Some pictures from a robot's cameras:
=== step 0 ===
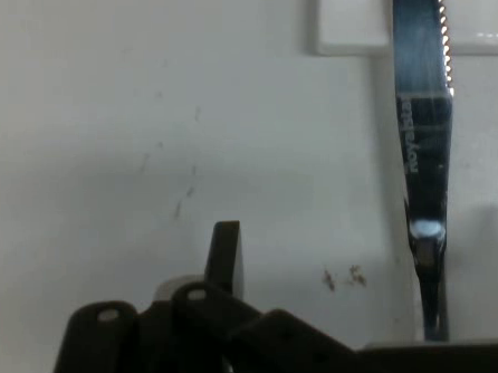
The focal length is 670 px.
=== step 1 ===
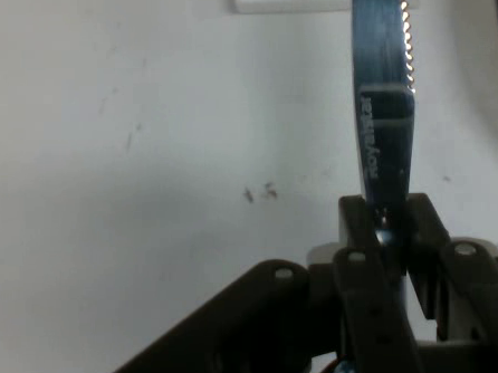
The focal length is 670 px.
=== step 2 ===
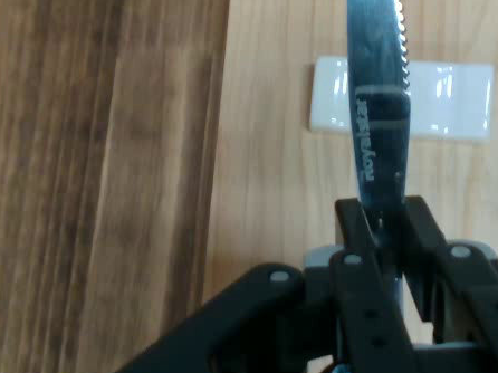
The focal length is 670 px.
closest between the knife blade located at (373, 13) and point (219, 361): point (219, 361)
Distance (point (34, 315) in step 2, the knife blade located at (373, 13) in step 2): 8.4 in
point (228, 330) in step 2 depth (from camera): 4.9 in
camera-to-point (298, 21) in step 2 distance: 16.8 in
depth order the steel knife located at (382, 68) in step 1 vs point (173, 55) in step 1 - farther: point (173, 55) in step 1
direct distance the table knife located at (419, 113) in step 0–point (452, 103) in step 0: 0.9 in
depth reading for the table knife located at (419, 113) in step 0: 7.9 in
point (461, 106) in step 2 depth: 14.7 in
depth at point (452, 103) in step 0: 8.5 in
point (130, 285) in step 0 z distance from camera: 9.4 in
